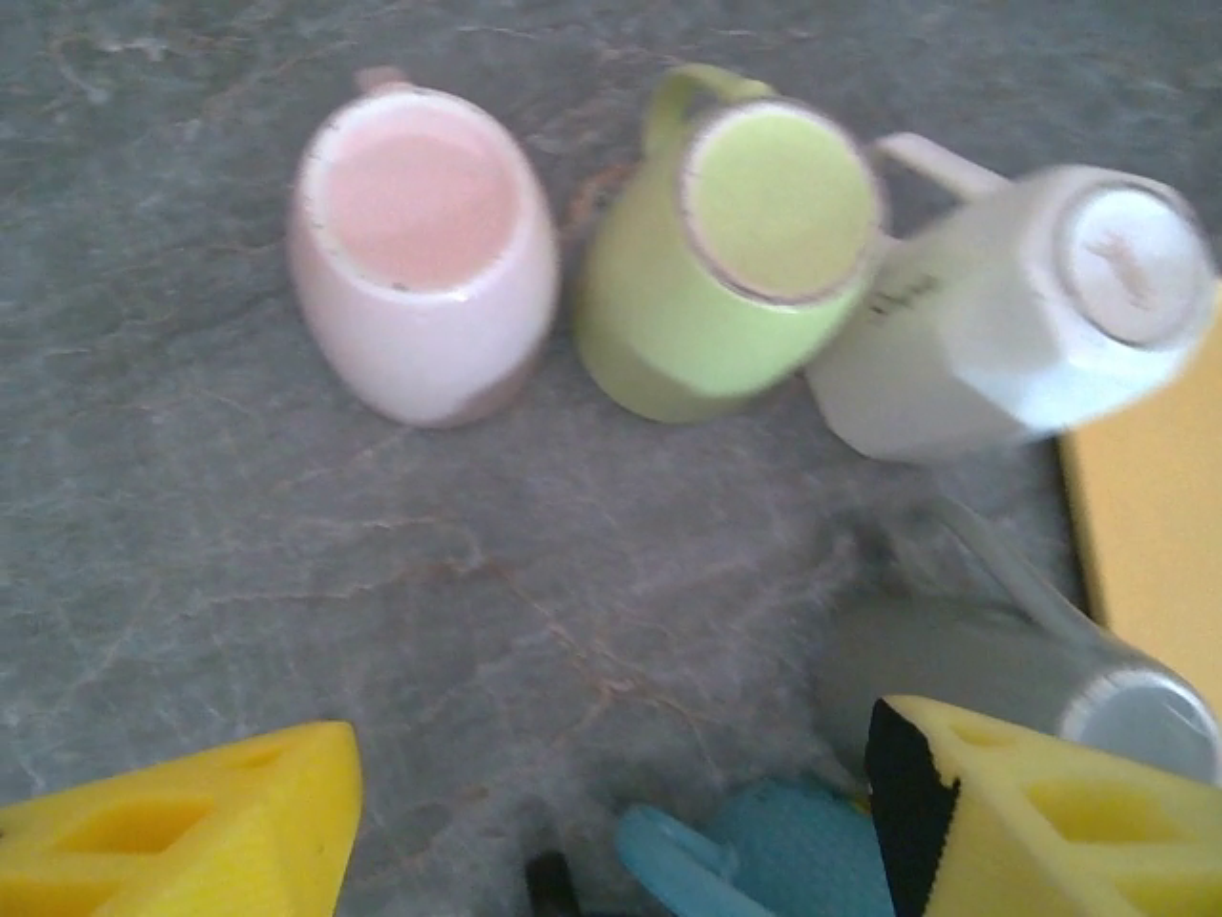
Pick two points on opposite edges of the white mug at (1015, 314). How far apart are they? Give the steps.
Real size ≈ 8.3 cm
Edges: (992, 443), (1041, 173)
Size in the image = √((1041 - 992)² + (443 - 173)²) = 274 px
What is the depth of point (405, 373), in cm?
20.5
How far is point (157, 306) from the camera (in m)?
0.259
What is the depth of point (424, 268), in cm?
17.4
